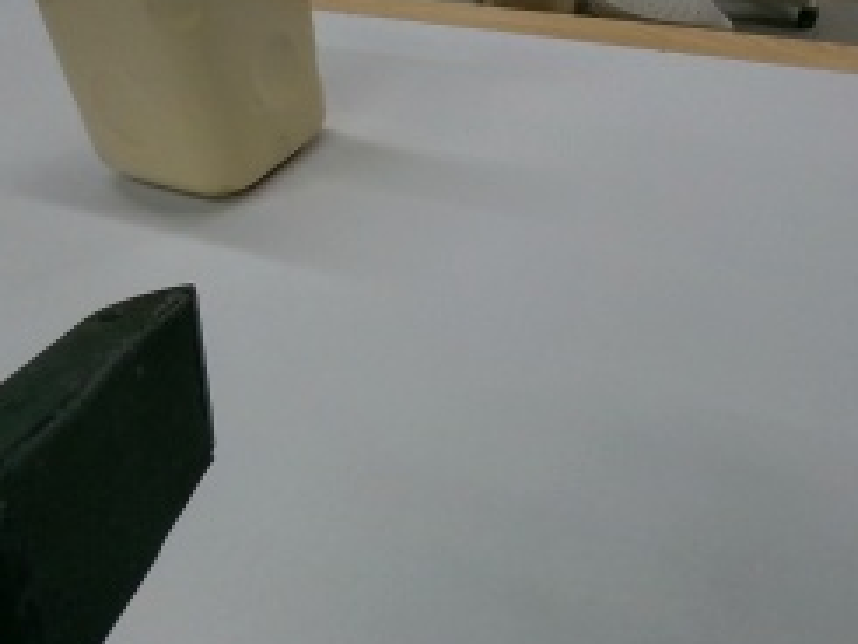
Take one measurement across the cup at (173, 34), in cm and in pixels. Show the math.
Physical span ≈ 9.9 cm
Edges: (59, 63), (311, 0)
Span in the image = √((311 − 59)² + (63 − 0)²) = 260 px
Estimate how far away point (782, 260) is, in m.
0.265
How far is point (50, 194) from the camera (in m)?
0.324
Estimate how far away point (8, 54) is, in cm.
46.2
